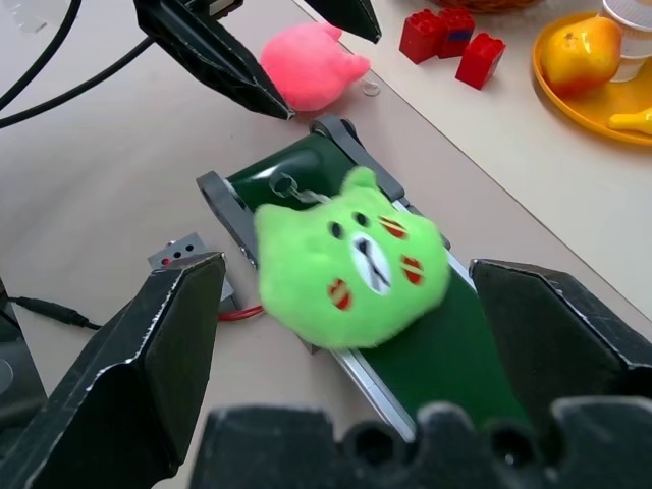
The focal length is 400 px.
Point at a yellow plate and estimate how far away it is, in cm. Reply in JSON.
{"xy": [589, 109], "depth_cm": 39.7}
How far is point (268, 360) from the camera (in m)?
0.28
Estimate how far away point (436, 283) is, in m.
0.20
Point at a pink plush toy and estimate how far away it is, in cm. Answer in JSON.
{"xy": [304, 60], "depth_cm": 36.1}
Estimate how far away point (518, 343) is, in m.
0.08
